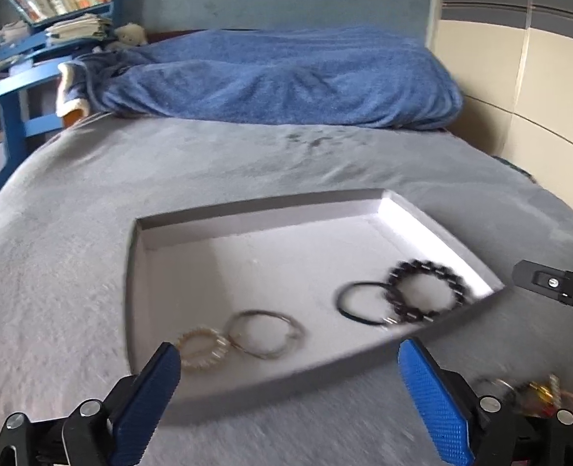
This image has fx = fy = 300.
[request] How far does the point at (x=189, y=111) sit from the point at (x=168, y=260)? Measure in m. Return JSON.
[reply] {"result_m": 0.724}
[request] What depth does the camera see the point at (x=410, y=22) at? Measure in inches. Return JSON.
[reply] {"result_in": 61.3}
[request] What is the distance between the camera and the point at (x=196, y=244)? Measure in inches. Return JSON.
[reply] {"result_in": 11.5}
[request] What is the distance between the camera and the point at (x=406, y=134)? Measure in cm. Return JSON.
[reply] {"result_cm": 88.6}
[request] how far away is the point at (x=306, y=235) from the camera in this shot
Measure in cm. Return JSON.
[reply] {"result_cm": 32.0}
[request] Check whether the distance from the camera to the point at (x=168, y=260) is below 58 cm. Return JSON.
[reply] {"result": true}
